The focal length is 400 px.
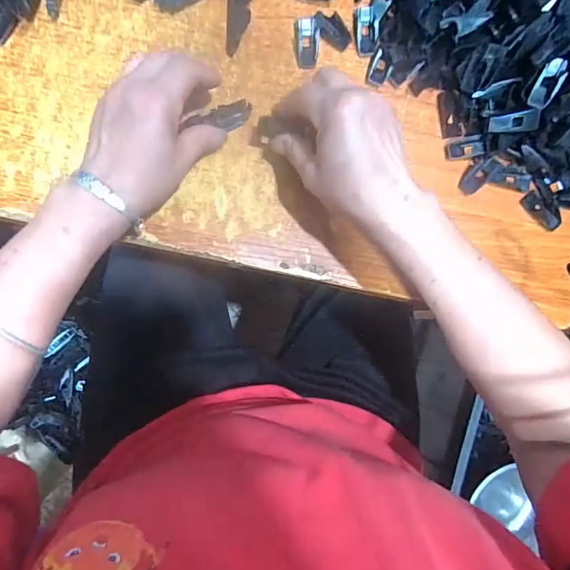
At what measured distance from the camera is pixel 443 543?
221mm

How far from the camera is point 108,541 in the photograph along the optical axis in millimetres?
200

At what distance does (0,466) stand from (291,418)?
0.778ft

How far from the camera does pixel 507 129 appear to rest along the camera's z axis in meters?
0.374

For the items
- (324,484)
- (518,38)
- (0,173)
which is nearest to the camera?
(324,484)

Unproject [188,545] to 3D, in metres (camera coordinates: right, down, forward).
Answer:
(-0.051, 0.138, 0.200)

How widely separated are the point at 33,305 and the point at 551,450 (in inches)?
15.01

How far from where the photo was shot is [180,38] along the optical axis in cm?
37.3

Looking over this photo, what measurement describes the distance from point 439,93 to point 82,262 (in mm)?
358

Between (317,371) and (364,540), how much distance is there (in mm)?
267

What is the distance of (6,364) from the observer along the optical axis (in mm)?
253

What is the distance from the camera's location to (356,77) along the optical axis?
0.396 meters

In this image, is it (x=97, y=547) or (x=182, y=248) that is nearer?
(x=97, y=547)

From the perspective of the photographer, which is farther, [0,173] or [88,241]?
[0,173]

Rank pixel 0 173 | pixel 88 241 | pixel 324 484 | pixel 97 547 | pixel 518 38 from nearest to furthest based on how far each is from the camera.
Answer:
pixel 97 547
pixel 324 484
pixel 88 241
pixel 0 173
pixel 518 38

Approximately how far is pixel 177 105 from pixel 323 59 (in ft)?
0.563

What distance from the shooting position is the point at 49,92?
13.77 inches

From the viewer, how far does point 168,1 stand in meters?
0.366

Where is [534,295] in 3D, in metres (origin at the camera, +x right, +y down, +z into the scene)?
(0.237, 0.011, 0.400)

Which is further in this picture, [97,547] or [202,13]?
[202,13]

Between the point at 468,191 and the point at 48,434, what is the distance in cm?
84.9

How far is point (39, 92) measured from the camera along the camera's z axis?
348 millimetres

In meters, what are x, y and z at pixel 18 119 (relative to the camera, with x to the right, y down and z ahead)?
(-0.231, -0.142, 0.342)
